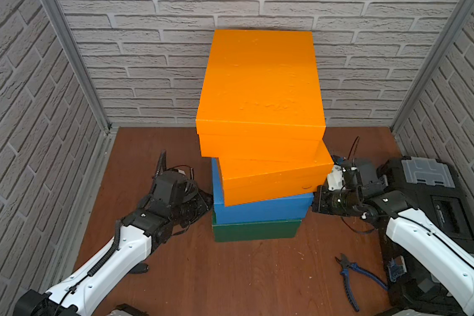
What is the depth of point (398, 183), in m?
0.869
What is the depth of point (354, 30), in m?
0.965
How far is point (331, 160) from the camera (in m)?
0.677
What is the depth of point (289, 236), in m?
0.933
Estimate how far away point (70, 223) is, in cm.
101.0
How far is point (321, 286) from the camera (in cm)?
84.8
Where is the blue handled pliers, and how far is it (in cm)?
(346, 265), 87.2 cm
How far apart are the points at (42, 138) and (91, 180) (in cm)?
28.3
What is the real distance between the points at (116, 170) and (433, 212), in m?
1.001
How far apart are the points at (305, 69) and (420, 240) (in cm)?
41.1
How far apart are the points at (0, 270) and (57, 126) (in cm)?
42.9
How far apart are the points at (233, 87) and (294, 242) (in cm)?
53.1
